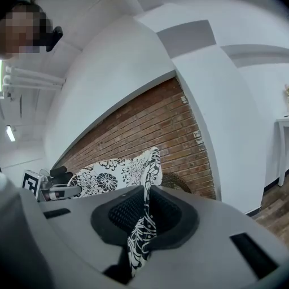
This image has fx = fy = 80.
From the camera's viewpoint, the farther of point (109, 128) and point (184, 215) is point (109, 128).
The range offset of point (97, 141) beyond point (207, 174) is 0.468 m.
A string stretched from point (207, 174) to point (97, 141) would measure 1.343 m.
